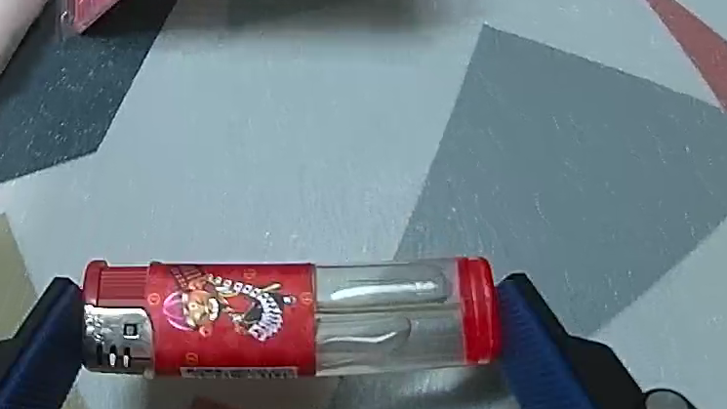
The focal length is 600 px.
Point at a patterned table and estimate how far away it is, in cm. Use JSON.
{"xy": [585, 110], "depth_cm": 16.3}
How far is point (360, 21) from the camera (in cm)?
19.9
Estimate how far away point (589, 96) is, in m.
0.166
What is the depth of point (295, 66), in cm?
19.1
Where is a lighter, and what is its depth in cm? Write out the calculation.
Pixel: (292, 317)
Edge pixels: (291, 263), (292, 377)
Size in pixels = √((292 - 291)² + (377 - 263)²) = 114 px
Physical size ≈ 2.2 cm
Distance from the camera = focal length · physical size / size in pixels = 600 · 2.2 / 114 = 11.6 cm
